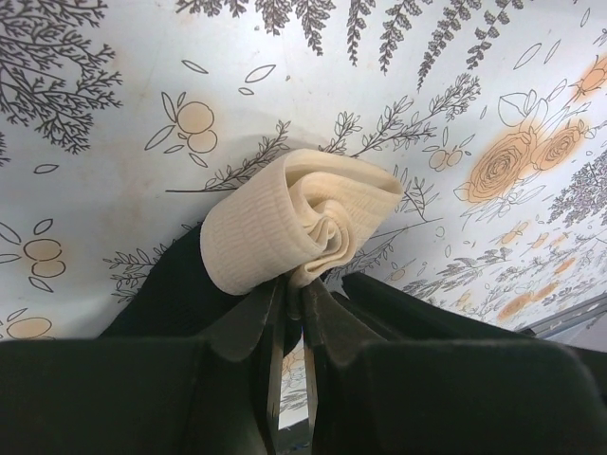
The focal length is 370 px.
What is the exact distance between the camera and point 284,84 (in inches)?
4.27

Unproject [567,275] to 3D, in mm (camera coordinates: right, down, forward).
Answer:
(263, 43, 356)

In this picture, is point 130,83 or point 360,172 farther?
point 360,172

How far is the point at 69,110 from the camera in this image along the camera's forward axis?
0.294 feet

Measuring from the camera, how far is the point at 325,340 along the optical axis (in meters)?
0.076

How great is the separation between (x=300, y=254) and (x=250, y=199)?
0.022 m

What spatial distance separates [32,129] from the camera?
89mm

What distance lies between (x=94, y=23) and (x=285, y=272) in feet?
0.272

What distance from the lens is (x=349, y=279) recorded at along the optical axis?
172mm

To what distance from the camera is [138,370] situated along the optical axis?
32 millimetres

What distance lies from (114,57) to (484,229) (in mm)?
210

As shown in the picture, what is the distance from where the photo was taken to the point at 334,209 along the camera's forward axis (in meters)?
0.128

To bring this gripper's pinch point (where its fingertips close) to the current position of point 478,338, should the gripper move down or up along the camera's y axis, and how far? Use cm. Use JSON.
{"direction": "down", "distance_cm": 2.1}

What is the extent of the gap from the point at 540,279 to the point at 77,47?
372 millimetres

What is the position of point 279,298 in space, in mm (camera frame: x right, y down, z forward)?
(-5, 21, 118)

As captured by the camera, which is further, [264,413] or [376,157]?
[376,157]

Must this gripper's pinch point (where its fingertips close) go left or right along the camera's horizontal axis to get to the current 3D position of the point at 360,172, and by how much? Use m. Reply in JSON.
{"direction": "right", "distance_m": 0.025}

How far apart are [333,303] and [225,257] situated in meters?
0.038

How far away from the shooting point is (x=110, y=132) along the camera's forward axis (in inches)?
3.82

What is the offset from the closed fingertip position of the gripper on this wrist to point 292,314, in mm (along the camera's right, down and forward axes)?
(0, 12, -14)

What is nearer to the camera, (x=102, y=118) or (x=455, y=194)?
(x=102, y=118)

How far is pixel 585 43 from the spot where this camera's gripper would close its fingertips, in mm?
153

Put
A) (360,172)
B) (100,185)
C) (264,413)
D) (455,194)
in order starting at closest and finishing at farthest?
(264,413) → (100,185) → (360,172) → (455,194)

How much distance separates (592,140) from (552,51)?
89 mm

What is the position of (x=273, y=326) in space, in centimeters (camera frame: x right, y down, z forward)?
(-0.6, 2.5, 9.7)

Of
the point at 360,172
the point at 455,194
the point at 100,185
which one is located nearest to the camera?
the point at 100,185

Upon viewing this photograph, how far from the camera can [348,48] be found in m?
0.109
